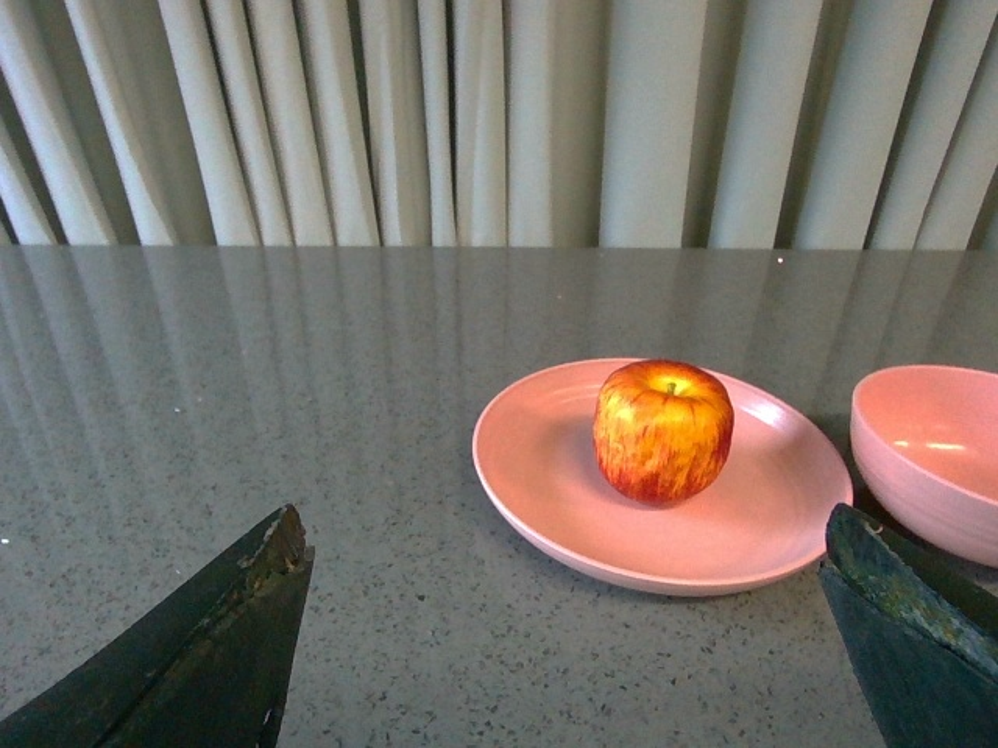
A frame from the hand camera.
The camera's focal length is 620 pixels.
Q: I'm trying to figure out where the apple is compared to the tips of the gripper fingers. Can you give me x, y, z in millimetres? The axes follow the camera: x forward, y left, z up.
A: (188, -68, 2)
